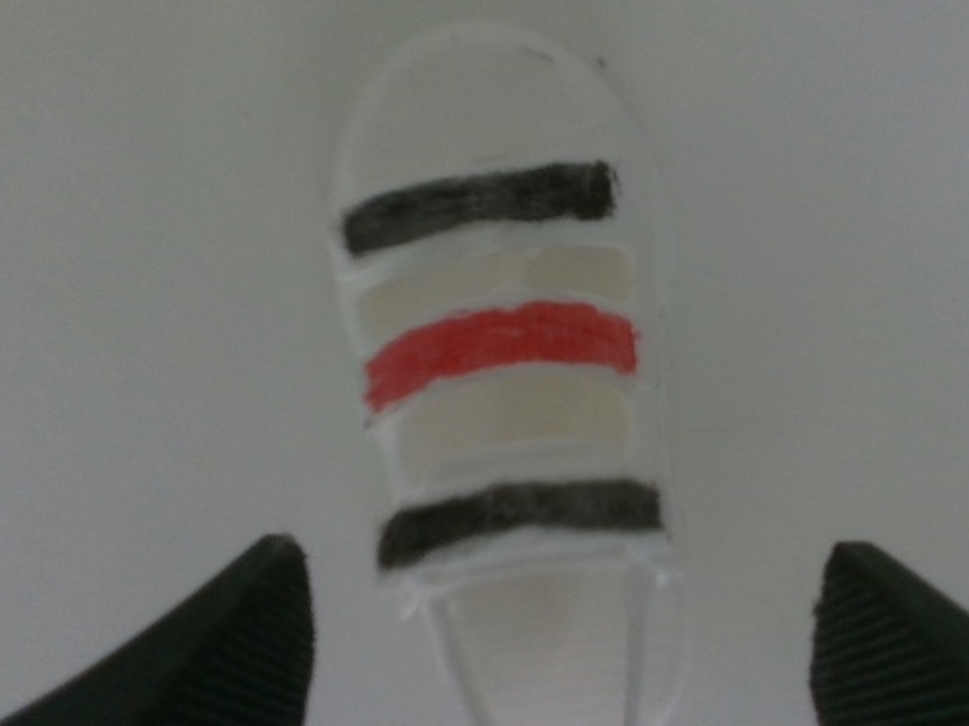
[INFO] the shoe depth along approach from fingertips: 46 mm
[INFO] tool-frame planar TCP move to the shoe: left by 7 mm, then up by 14 mm
